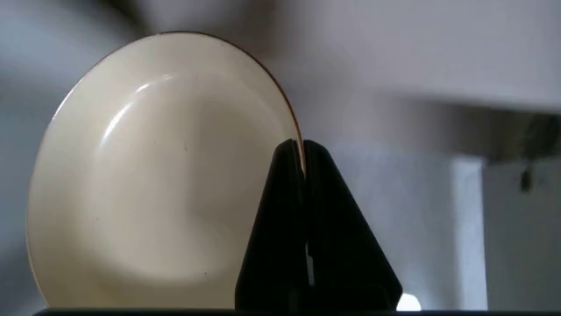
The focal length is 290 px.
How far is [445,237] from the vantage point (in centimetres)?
53.0

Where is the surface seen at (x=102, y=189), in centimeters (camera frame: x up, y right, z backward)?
(-1.8, -10.1, -16.1)

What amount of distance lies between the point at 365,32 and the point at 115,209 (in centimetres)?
21.9

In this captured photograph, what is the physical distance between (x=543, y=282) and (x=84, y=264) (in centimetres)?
44.6

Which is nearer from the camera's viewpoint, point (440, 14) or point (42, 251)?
point (42, 251)

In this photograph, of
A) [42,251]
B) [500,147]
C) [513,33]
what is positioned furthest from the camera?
[500,147]

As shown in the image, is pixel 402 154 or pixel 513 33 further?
pixel 402 154

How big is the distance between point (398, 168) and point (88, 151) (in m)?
0.442

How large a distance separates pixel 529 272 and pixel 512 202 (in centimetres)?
8.8

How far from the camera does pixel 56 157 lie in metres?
0.153

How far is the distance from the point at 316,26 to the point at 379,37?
0.169 feet

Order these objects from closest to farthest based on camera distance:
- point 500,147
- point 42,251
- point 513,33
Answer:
point 42,251 < point 513,33 < point 500,147

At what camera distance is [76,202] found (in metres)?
0.157

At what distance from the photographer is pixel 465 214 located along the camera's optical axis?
1.708ft

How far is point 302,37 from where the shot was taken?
243 millimetres

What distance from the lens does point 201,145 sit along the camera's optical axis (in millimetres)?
159

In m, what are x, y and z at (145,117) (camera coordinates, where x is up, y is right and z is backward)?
(0.023, -0.078, -0.165)

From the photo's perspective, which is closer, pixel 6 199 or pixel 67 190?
pixel 67 190

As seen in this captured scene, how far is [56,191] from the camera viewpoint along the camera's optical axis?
0.153m

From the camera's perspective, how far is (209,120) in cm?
15.8

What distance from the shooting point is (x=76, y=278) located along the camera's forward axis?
146 mm

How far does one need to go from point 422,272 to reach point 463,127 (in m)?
0.286

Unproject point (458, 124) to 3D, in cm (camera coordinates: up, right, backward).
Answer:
(5.3, 28.1, -45.3)
